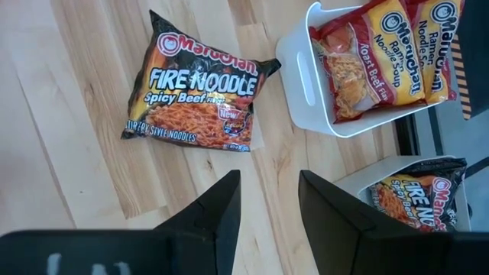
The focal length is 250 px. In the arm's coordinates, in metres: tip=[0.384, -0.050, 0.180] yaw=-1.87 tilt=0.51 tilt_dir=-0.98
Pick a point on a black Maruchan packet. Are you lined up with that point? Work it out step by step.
Black Maruchan packet: pixel (413, 195)
Going straight down, the gripper lands at: (202, 159)
Error right in the picture ≈ 0.267 m
Error up in the picture ≈ -0.049 m
Picture right, in the arm's axes = (cos(yaw), sin(yaw)) = (cos(-1.87), sin(-1.87)) = (-0.295, -0.956)
Picture up, in the arm's axes = (-sin(yaw), cos(yaw)) = (0.956, -0.295)
Move = error right × picture right + error up × picture up = 0.267 × (-0.295, -0.956) + (-0.049) × (0.956, -0.295) = (-0.126, -0.241) m
Target = tip + move = (0.384, -0.050) + (-0.126, -0.241) = (0.258, -0.291) m
Length of the move = √((-0.126)² + (-0.241)²) = 0.272 m
Lined up (within 0.02 m)? 0.272 ≥ 0.02, so no
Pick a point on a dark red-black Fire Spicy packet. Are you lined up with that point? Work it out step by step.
Dark red-black Fire Spicy packet: pixel (199, 84)
Going straight down, the gripper lands at: (202, 159)
Error right in the picture ≈ -0.011 m
Error up in the picture ≈ 0.074 m
Picture right, in the arm's axes = (cos(yaw), sin(yaw)) = (cos(-1.87), sin(-1.87)) = (-0.295, -0.956)
Picture up, in the arm's axes = (-sin(yaw), cos(yaw)) = (0.956, -0.295)
Move = error right × picture right + error up × picture up = -0.011 × (-0.295, -0.956) + 0.074 × (0.956, -0.295) = (0.074, -0.011) m
Target = tip + move = (0.384, -0.050) + (0.074, -0.011) = (0.458, -0.061) m
Length of the move = √(0.074² + (-0.011)²) = 0.075 m
Lined up (within 0.02 m)? 0.075 ≥ 0.02, so no
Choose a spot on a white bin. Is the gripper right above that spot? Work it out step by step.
White bin: pixel (306, 86)
Going straight down, the gripper lands at: (202, 159)
Error right in the picture ≈ 0.103 m
Error up in the picture ≈ 0.081 m
Picture right, in the arm's axes = (cos(yaw), sin(yaw)) = (cos(-1.87), sin(-1.87)) = (-0.295, -0.956)
Picture up, in the arm's axes = (-sin(yaw), cos(yaw)) = (0.956, -0.295)
Move = error right × picture right + error up × picture up = 0.103 × (-0.295, -0.956) + 0.081 × (0.956, -0.295) = (0.047, -0.122) m
Target = tip + move = (0.384, -0.050) + (0.047, -0.122) = (0.431, -0.172) m
Length of the move = √(0.047² + (-0.122)²) = 0.131 m
Lined up (within 0.02 m)? 0.131 ≥ 0.02, so no
